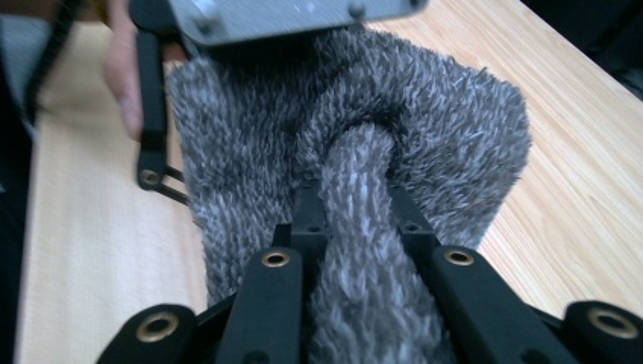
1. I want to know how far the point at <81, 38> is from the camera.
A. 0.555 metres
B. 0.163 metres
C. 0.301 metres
C. 0.301 metres
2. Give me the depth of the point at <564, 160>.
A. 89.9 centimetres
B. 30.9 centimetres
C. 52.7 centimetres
B. 30.9 centimetres
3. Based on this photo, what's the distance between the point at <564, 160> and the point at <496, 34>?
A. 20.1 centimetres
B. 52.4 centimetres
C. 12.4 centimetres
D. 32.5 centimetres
A. 20.1 centimetres
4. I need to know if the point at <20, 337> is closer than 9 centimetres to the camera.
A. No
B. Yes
A. No
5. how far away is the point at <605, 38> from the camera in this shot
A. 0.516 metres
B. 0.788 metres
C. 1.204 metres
C. 1.204 metres
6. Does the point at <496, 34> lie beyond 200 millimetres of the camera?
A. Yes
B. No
A. Yes
